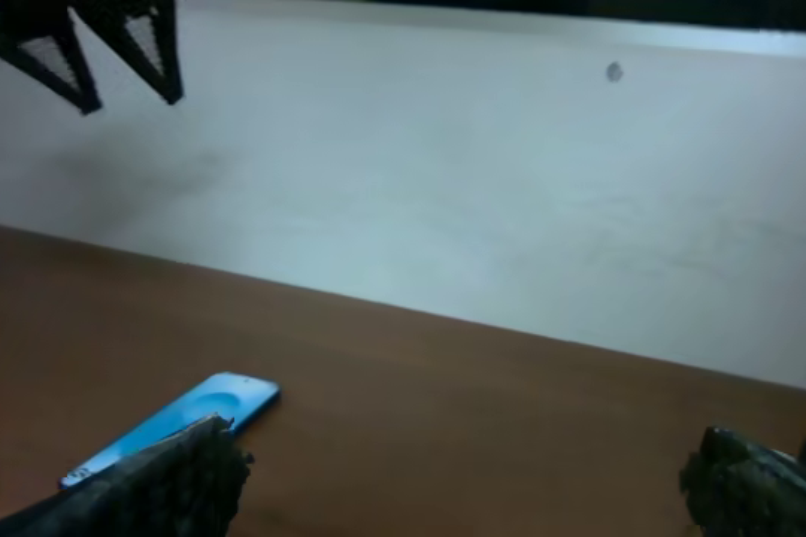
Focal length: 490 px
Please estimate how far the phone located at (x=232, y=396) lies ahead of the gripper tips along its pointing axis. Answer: about 277 millimetres
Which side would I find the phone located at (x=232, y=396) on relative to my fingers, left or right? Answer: left
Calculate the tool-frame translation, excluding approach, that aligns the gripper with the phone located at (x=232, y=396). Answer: left by 218 millimetres; down by 218 millimetres
